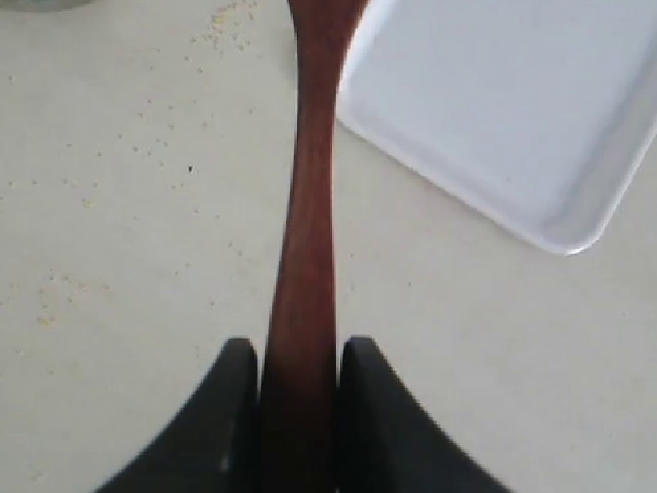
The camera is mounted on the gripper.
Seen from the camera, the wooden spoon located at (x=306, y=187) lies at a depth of 4 inches.
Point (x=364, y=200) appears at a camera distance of 15 inches.
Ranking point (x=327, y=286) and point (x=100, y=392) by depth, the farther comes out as point (x=100, y=392).
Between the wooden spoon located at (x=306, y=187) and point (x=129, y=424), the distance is 11 inches.
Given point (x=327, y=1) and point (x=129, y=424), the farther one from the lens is point (x=129, y=424).
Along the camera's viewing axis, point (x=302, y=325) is 4 inches out.
